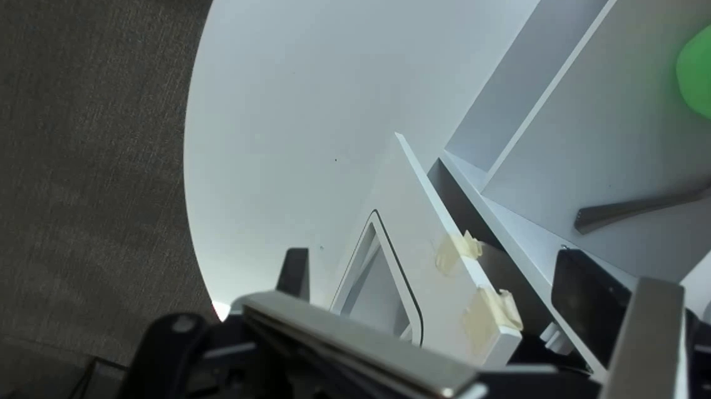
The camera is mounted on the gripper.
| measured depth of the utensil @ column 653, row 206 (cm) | 33.7 |
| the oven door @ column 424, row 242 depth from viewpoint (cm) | 26.7 |
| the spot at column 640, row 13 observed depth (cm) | 28.6 |
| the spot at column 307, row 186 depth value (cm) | 51.8 |
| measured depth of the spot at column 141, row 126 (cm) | 123.1 |
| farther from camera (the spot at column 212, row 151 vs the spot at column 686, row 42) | spot at column 212, row 151 |
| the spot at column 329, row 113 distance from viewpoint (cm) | 48.6 |
